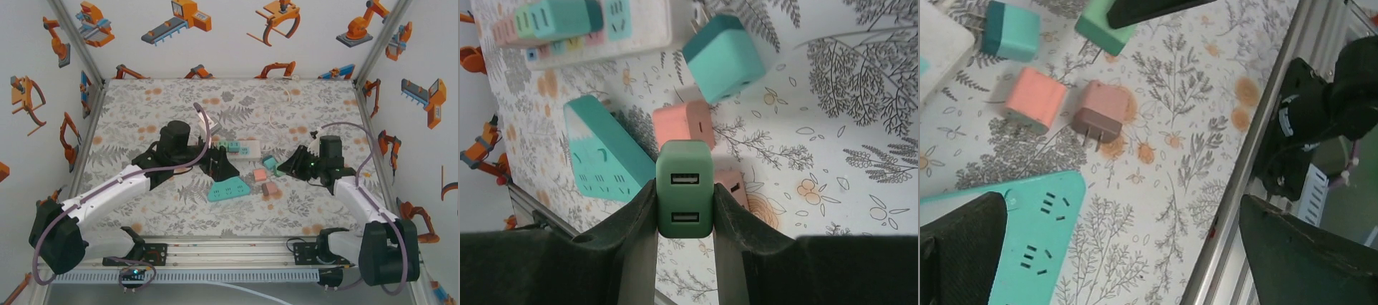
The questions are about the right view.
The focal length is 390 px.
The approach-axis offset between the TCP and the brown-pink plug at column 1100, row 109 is 0.171 m.
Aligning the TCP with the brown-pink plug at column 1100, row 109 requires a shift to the left.
